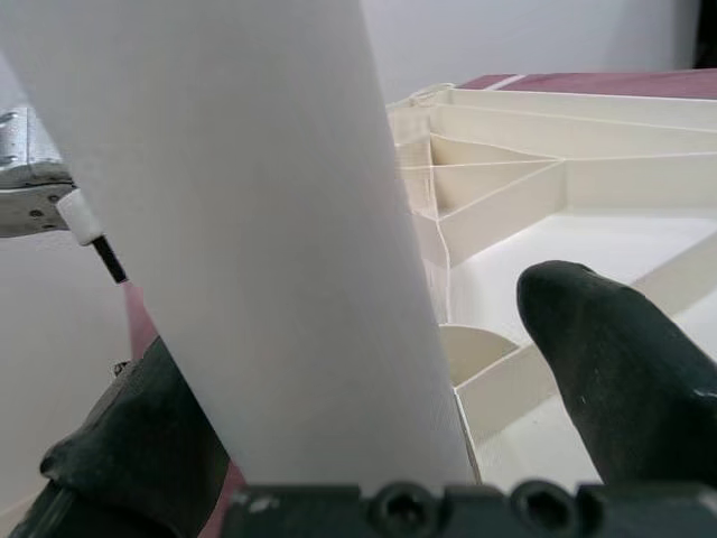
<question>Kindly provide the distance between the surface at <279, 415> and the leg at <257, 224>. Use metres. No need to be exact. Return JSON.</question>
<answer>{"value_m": 0.03}</answer>
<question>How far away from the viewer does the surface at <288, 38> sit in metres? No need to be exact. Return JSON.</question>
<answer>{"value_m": 0.05}</answer>
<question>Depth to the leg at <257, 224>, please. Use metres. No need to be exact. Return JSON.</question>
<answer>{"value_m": 0.06}</answer>
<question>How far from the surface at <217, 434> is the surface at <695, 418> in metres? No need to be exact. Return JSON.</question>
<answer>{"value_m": 0.07}</answer>
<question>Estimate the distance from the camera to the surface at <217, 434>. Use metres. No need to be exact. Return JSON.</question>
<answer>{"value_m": 0.07}</answer>
